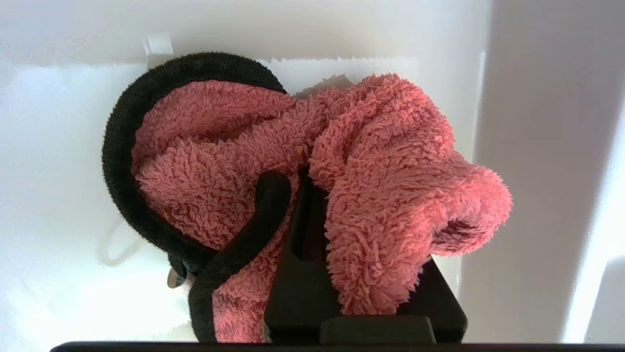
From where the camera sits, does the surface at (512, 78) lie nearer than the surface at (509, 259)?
yep

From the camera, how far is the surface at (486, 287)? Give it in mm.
161

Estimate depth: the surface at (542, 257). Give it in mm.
130

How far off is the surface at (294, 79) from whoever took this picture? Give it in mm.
111

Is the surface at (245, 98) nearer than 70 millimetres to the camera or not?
nope

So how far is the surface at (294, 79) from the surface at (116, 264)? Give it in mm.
90

